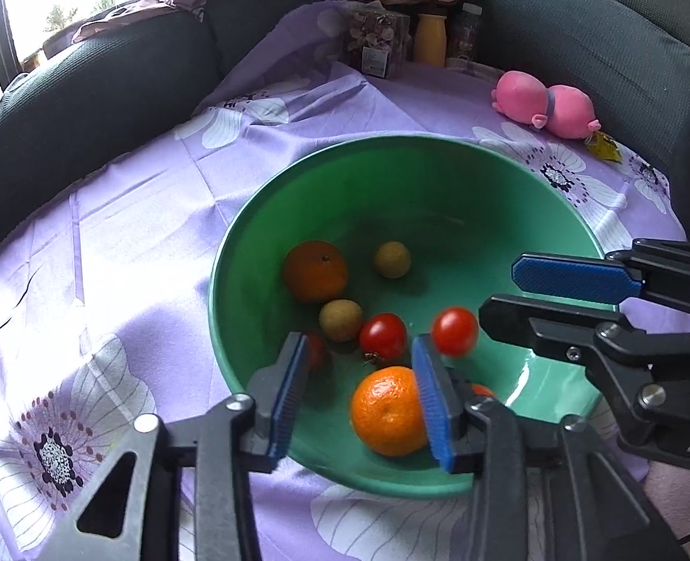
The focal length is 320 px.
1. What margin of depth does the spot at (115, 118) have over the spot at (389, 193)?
11.9 centimetres
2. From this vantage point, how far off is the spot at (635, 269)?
9.2 centimetres
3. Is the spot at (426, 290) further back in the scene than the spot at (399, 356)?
Yes
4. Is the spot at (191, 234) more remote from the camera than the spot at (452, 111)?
No
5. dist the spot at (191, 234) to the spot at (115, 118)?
30.3 centimetres
